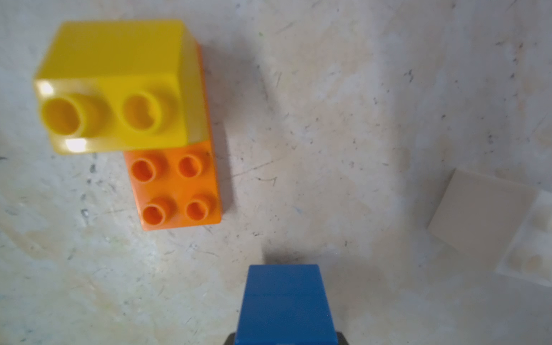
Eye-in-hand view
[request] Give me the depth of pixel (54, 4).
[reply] about 8.7 cm
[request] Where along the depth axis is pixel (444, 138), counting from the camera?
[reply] about 10.7 cm
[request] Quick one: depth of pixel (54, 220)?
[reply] about 10.2 cm
